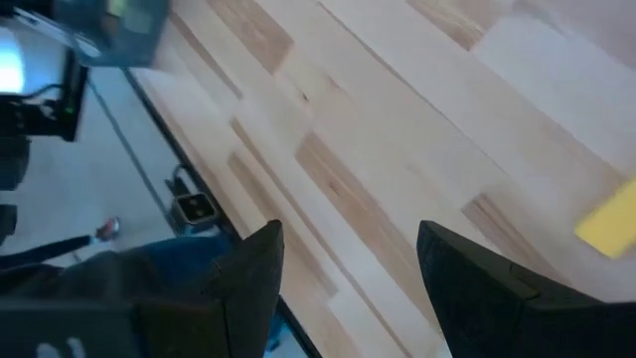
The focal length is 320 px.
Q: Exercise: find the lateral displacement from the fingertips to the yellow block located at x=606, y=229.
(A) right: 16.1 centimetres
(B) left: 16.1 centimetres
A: A
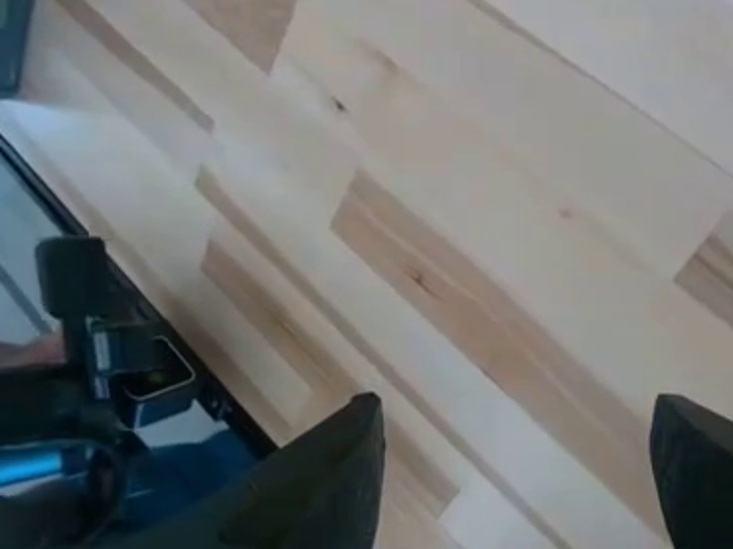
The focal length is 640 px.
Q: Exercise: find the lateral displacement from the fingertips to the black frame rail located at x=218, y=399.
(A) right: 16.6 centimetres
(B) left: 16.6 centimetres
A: B
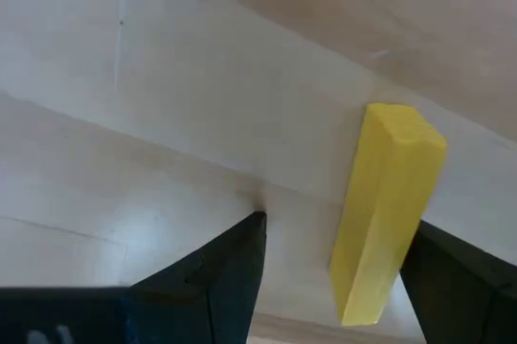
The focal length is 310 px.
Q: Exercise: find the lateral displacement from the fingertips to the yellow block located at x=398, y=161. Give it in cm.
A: Right: 1.3 centimetres.
